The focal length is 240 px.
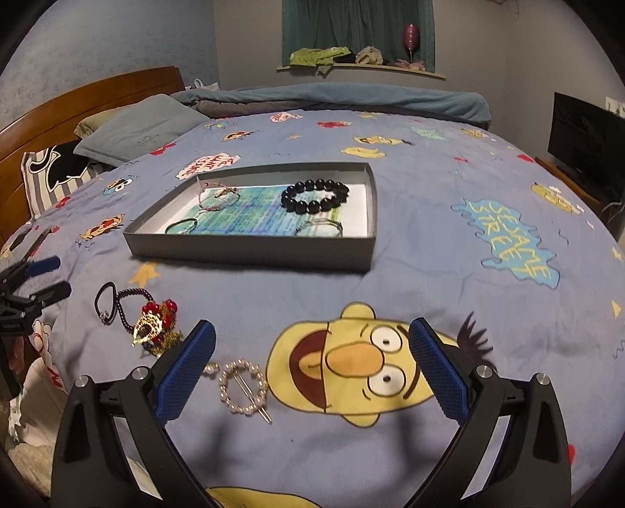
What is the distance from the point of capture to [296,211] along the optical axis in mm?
284

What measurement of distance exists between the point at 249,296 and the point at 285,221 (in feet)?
0.370

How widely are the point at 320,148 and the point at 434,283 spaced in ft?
1.455

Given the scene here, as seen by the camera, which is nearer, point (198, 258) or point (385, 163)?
point (198, 258)

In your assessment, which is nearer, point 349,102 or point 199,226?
point 199,226

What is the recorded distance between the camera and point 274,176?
0.353 meters

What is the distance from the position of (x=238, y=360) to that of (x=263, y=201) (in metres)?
0.226

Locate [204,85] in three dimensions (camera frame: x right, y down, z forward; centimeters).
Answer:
(-99.8, -162.3, 170.3)

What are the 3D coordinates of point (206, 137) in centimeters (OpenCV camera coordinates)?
(-39.2, -45.5, 78.0)

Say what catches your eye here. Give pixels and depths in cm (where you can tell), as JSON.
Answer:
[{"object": "dark band", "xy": [180, 226]}, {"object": "green curtain", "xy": [351, 27]}, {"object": "dark bead string", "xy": [127, 303]}, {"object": "pink cord bracelet", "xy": [217, 195]}, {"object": "shelf", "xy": [359, 66], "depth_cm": 168.6}, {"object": "dark screen", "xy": [586, 132]}]

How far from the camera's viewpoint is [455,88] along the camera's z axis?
1.544 meters

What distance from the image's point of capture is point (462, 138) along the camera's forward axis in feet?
1.984

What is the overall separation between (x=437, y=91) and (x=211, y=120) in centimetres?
122.1

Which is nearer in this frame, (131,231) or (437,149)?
(131,231)

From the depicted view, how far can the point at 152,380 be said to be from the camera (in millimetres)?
59

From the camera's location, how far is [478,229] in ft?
0.758

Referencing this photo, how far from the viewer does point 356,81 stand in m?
1.788

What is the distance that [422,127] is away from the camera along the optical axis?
69.9cm
